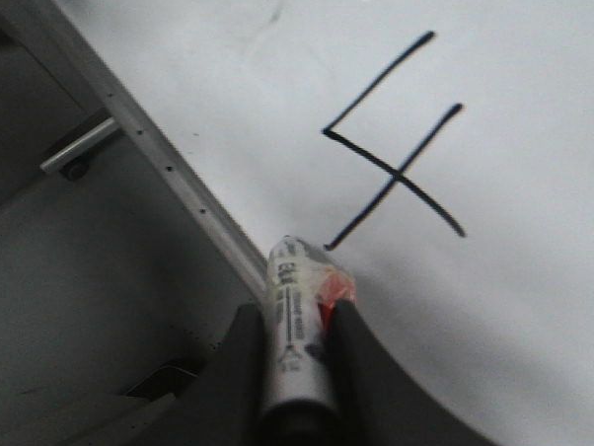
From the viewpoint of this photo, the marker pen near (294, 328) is 4.1 in away.
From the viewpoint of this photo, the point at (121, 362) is 45.8 in away.
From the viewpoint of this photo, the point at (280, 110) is 8.4 in away.
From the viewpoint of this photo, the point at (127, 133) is 11.0 in away.
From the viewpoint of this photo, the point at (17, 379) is 45.9 in away.
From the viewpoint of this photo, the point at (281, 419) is 3.4 in away.
